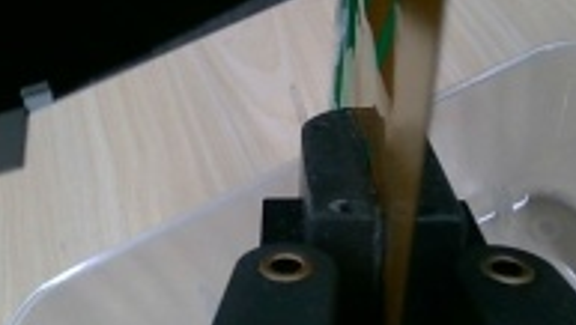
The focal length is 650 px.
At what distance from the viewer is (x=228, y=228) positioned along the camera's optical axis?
23.3cm

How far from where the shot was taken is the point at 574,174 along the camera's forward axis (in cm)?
28.2

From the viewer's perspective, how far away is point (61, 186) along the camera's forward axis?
14.22 inches

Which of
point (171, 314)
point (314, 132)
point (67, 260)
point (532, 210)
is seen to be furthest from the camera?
point (67, 260)

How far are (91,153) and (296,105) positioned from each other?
0.394ft

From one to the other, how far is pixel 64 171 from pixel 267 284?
1.054ft

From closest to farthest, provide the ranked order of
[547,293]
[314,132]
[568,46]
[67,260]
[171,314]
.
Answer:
[547,293] → [314,132] → [568,46] → [171,314] → [67,260]

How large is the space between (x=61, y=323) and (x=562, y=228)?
21.0 cm

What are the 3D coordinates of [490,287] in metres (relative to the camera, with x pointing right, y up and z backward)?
(0.021, -0.013, -0.068)

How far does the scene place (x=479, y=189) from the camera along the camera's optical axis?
28.5 centimetres

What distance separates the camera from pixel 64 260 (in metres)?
0.336

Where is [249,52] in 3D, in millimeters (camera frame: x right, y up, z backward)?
(-23, 66, -382)

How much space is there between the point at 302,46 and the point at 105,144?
0.126m

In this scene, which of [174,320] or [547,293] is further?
[174,320]

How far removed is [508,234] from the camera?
290mm

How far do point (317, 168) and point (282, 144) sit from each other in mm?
255

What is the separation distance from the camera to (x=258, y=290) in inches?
2.72

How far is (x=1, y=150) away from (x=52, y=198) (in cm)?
5.3

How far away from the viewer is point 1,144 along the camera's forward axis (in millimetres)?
386

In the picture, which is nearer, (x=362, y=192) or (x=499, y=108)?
(x=362, y=192)

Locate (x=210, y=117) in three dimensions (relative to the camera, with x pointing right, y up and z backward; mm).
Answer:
(-43, 26, -364)

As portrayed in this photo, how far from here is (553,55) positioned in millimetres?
229

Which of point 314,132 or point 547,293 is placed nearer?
point 547,293
